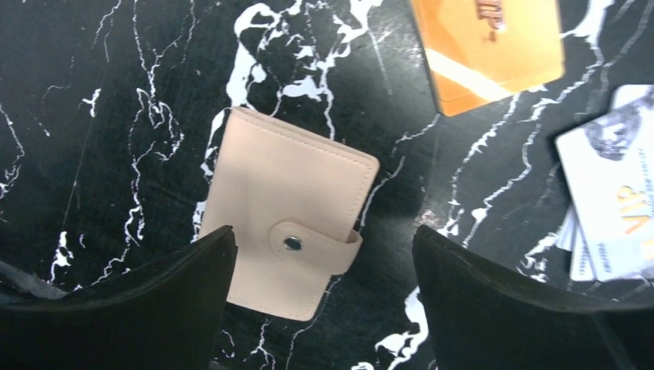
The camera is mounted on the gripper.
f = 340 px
the point at (339, 64) depth: 160mm
the point at (345, 54) z distance from camera: 159mm
the point at (346, 211) camera depth: 165mm
